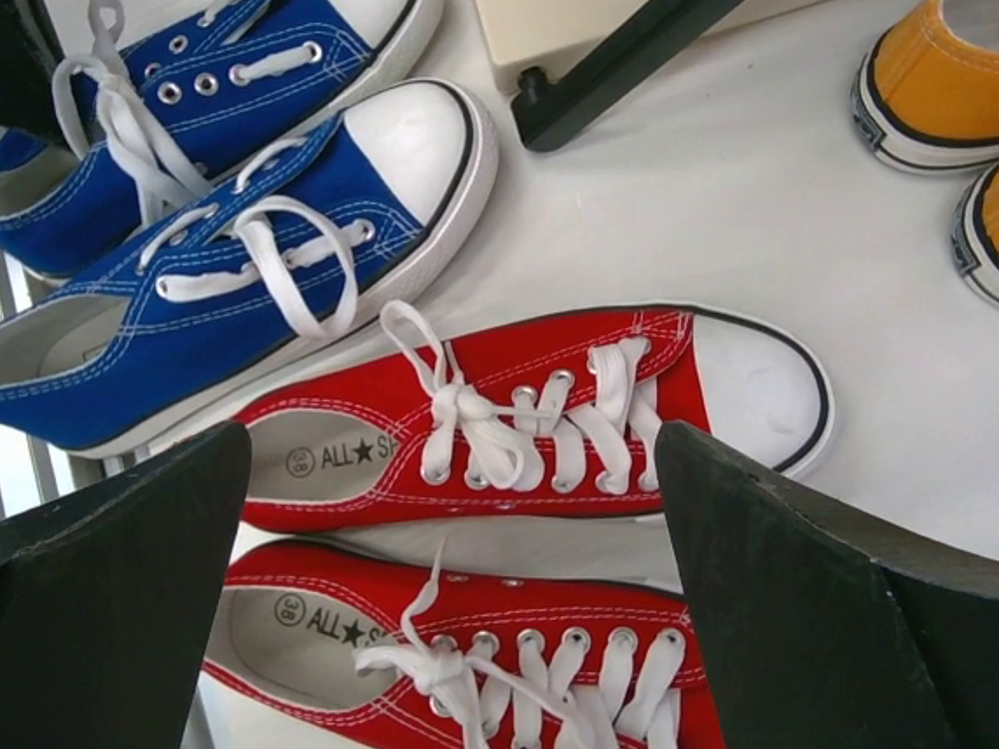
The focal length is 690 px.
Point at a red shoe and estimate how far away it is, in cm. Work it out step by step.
Position in the image: (585, 402)
Edges: (531, 321), (540, 516)
Apparent span = √((540 − 531)² + (516 − 321)²) = 195 px
Real span ≈ 7.7 cm
Depth = focal length × real span ÷ apparent span = 690 × 7.7 ÷ 195 = 27.2 cm
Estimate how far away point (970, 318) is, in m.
0.282
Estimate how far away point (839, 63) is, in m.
0.314
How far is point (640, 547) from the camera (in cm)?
28.1
